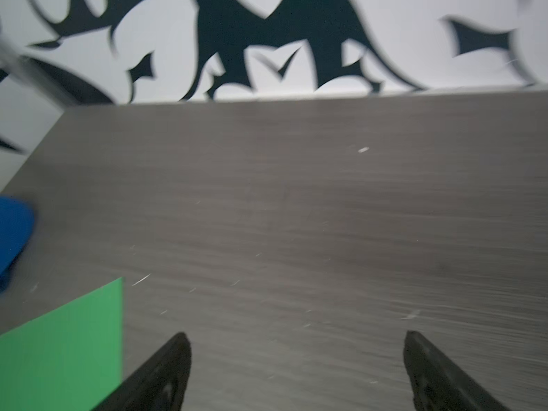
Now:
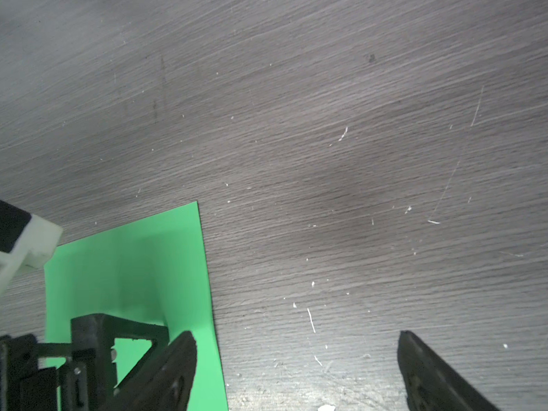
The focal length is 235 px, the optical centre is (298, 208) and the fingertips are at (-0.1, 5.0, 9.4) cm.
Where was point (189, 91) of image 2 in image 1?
[300, 225]
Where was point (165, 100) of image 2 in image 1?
[279, 223]
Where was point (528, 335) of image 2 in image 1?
out of view
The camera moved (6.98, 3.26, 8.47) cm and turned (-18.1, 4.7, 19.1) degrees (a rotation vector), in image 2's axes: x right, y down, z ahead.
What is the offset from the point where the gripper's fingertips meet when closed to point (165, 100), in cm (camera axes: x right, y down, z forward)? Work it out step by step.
Match in image 1: (279, 223)
Lens distortion: small
With the camera's turn undone = (279, 223) rotated by (18.1, -4.7, -19.1) degrees = (252, 158)
Shift in x = 252 - 165 = 87 px
Pixels from centre = 252 - 298 = -46 px
Depth = (focal length × move right - pixels from centre × move ahead) / shift = (235 × 6.98 - (-46) × 8.47) / 87 = (1640.3 - (-389.62)) / 87 = 2029.92 / 87 = 23.3 cm
Right of the camera ≈ -13.2 cm
Down from the camera ≈ -10.1 cm
From the fingertips = (right, down, depth) - fingertips = (-13.2, -10.1, 23.3) - (-0.1, 5.0, 9.4) = (-13.1, -15.1, 13.9) cm
Would the fingertips close on that exact spot? no
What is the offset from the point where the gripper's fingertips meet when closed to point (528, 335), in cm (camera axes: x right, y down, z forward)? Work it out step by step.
Match in image 1: out of view, so can't triangulate
Depth ≈ 14.3 cm
Right of the camera ≈ 14.1 cm
Down from the camera ≈ 7.3 cm
From the fingertips = (right, down, depth) - fingertips = (14.1, 7.3, 14.3) - (-0.1, 5.0, 9.4) = (14.2, 2.3, 4.9) cm
Would the fingertips close on that exact spot? no
